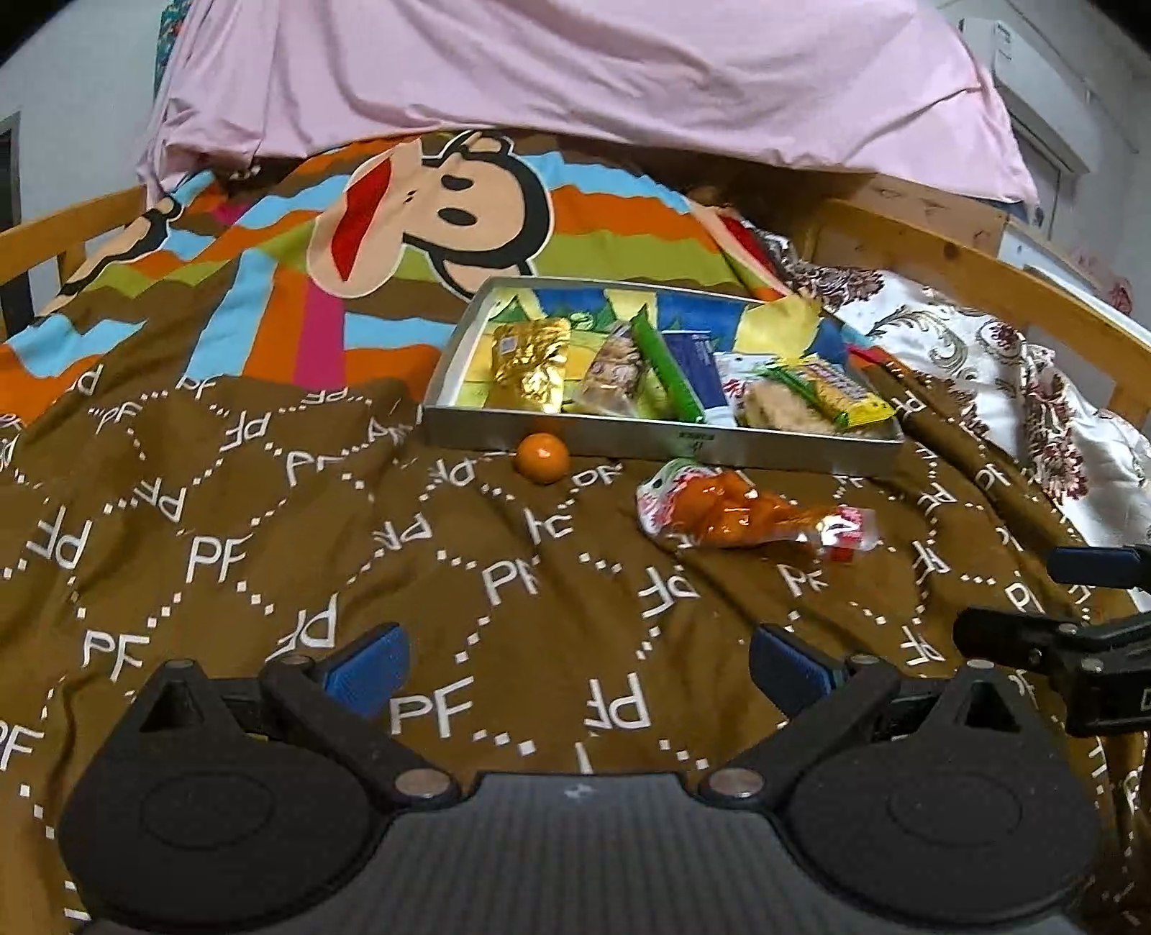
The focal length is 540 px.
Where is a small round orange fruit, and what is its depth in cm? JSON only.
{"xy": [541, 456], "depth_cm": 32.6}
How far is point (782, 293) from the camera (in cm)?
57.1
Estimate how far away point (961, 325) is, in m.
0.468
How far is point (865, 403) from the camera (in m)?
0.357
